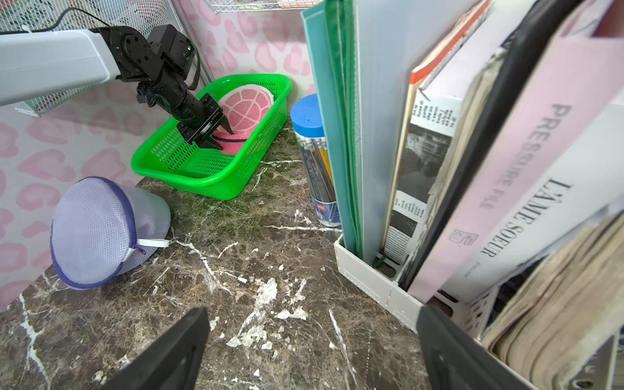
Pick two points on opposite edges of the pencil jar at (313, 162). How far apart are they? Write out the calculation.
Real size ≈ 20.5 cm
Endpoints: (302, 99), (326, 226)
Size in pixels = √((326 - 302)² + (226 - 99)²) = 129 px
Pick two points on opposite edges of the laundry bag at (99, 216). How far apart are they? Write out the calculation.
Real size ≈ 16.6 cm
Endpoints: (81, 180), (128, 270)
Size in pixels = √((128 - 81)² + (270 - 180)²) = 102 px
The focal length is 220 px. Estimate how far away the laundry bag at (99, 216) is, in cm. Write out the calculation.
Distance from the camera = focal length × real size / size in pixels = 220 × 16.6 / 102 = 35.8 cm
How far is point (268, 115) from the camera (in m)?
0.483
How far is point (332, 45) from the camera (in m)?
0.119
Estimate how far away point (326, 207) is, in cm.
35.5
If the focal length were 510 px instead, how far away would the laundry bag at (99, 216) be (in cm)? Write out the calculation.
Distance from the camera = focal length × real size / size in pixels = 510 × 16.6 / 102 = 83.0 cm
